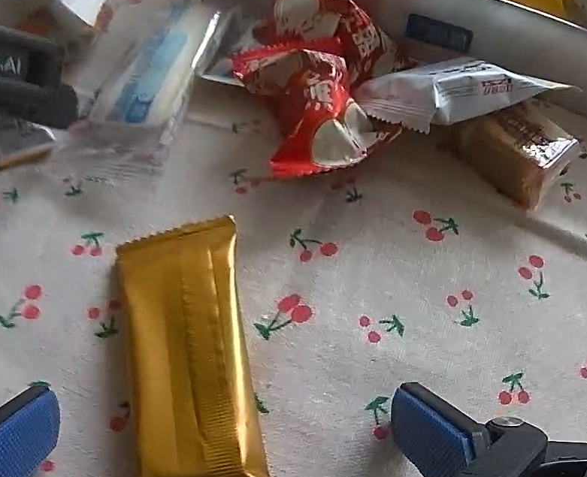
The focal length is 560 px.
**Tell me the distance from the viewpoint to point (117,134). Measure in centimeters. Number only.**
21.2

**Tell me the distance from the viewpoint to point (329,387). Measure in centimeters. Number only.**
16.1

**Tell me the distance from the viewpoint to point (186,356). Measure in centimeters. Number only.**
15.1

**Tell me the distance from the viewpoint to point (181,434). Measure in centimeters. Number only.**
13.6

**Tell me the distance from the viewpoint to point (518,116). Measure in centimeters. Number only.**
21.3

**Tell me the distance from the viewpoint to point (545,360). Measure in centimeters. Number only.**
17.1

